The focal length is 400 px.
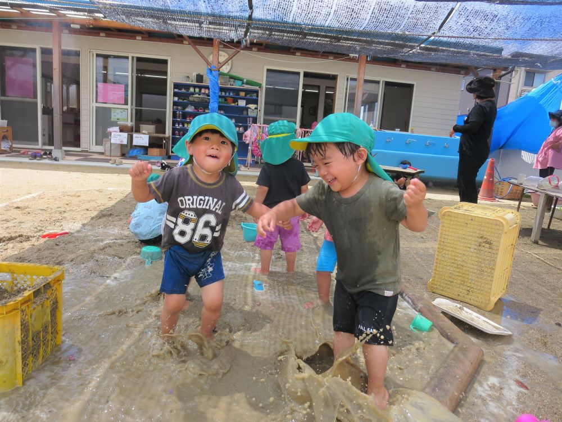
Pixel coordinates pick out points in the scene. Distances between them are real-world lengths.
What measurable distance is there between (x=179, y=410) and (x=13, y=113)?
14.2 m

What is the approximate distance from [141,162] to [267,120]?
1154cm

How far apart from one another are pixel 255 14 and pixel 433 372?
5.37m

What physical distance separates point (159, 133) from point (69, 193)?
6.87 metres

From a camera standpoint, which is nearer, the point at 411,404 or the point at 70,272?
the point at 411,404

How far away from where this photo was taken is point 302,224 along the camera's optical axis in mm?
5977

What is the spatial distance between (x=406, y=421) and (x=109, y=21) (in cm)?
1159

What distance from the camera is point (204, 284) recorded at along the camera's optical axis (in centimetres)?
238

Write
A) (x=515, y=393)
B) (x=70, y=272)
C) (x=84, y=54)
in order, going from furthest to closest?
(x=84, y=54), (x=70, y=272), (x=515, y=393)

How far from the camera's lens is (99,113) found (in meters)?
12.7

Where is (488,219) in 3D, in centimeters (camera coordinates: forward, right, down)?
(329, 170, 7)

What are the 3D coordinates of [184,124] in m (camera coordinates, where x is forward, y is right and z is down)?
(12.48, -3.01, -2.69)

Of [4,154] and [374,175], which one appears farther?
[4,154]

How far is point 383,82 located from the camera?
43.9 feet

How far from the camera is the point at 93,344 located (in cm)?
234

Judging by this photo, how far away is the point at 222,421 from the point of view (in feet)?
5.84

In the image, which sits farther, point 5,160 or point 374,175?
point 5,160

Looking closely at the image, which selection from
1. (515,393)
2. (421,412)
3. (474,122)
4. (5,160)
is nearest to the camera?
(421,412)

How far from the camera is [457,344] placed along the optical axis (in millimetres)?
2535

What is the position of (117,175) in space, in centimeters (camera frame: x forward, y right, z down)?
(904, -369, -81)

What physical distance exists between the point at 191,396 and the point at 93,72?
42.1ft

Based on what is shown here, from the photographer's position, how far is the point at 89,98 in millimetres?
12484

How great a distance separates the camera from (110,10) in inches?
243
